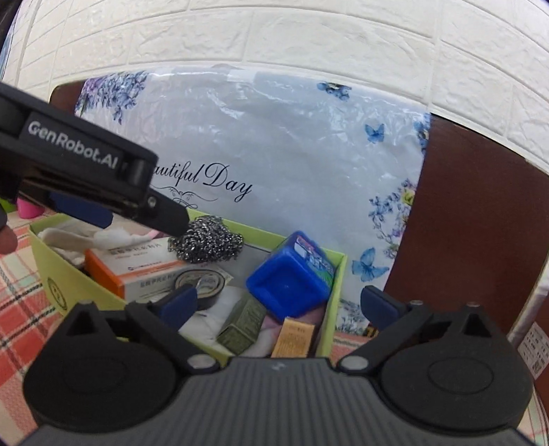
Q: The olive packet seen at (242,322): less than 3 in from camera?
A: no
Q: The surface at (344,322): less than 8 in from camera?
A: no
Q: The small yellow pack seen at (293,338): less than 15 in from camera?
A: yes
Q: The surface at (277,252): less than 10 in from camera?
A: yes
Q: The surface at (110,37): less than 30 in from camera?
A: yes
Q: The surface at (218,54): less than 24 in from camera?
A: yes
